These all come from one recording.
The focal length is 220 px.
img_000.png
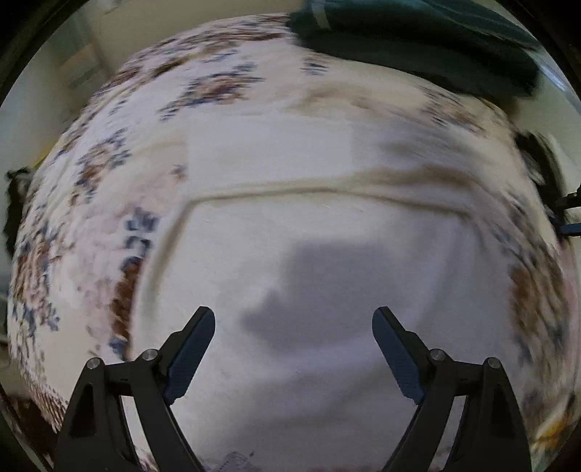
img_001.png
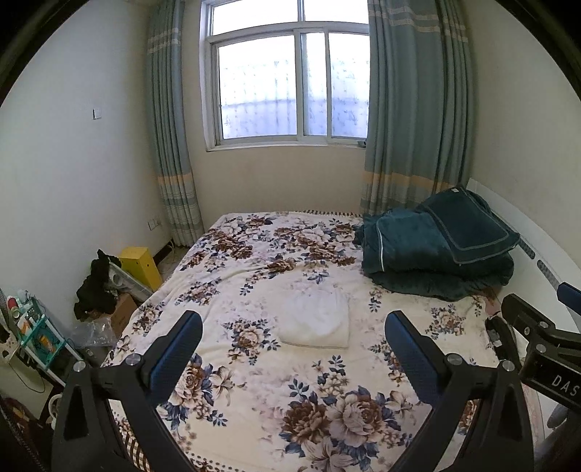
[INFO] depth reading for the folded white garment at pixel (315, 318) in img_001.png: 84 cm
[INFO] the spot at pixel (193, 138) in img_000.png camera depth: 33 cm
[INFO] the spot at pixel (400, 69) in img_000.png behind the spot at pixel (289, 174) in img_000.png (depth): 12 cm
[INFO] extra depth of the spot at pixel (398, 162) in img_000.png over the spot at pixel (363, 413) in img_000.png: 12 cm
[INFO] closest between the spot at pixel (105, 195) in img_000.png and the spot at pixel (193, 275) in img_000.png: The spot at pixel (193, 275) in img_000.png
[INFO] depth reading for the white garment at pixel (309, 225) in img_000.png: 26 cm
